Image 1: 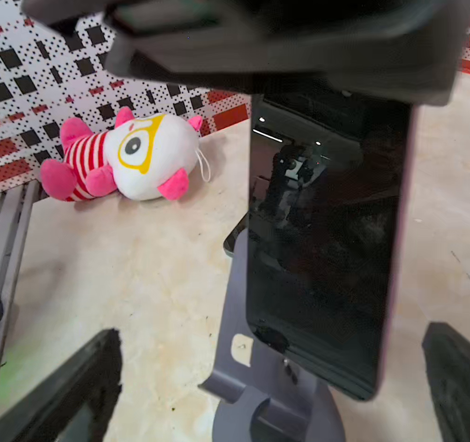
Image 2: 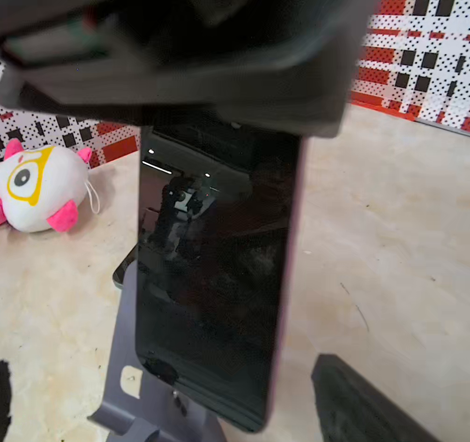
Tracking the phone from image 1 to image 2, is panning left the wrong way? no
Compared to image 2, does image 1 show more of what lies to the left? yes
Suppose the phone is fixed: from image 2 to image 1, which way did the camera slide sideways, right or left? left
